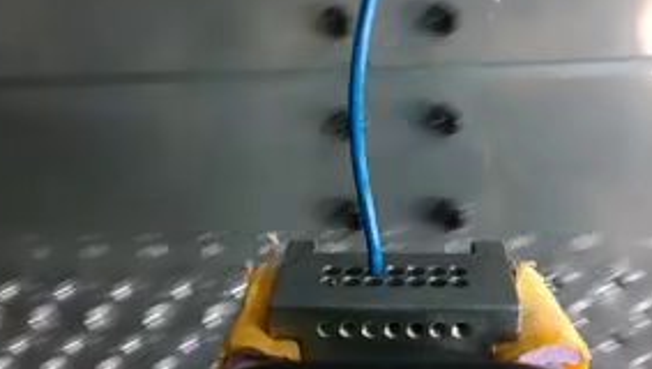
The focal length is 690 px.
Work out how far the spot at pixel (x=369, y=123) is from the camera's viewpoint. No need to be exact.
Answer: About 21 centimetres
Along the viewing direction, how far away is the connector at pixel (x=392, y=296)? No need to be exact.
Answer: About 11 centimetres
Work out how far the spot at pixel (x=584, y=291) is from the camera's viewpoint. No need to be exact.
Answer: About 22 centimetres
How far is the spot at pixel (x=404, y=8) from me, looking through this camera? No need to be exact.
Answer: About 20 centimetres
